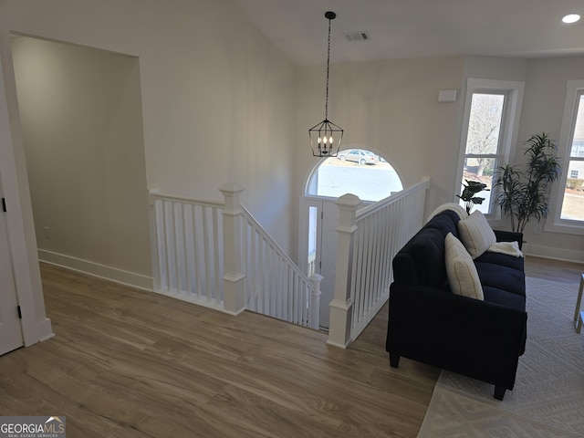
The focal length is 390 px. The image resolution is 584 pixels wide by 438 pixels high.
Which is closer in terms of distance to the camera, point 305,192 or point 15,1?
point 15,1

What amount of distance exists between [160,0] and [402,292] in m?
3.23

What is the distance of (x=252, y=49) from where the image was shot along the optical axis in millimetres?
4941

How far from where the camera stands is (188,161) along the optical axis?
410cm

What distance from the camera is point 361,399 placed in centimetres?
229

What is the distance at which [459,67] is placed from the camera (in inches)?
199

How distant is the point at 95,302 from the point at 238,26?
3433 mm

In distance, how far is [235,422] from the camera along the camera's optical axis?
6.86ft

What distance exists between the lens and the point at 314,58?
571cm

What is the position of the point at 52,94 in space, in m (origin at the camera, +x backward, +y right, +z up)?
(-3.96, -2.44, 1.27)

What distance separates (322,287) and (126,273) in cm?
351

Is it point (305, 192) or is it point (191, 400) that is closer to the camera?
point (191, 400)

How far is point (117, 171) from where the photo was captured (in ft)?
12.2

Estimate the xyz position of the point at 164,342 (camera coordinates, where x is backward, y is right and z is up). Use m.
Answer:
(-2.86, -0.93, -0.91)

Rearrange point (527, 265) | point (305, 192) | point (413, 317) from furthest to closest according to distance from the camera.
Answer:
point (305, 192) → point (527, 265) → point (413, 317)

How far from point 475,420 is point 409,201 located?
101 inches

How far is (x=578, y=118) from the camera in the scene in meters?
5.13

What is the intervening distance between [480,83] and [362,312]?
3.66m

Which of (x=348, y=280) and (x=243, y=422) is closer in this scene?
(x=243, y=422)

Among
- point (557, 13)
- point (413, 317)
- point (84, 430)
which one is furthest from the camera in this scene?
point (557, 13)

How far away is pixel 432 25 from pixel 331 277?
13.0 ft

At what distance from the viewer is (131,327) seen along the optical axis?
10.1ft

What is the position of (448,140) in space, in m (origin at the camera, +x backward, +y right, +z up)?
(-5.25, 2.11, 1.06)
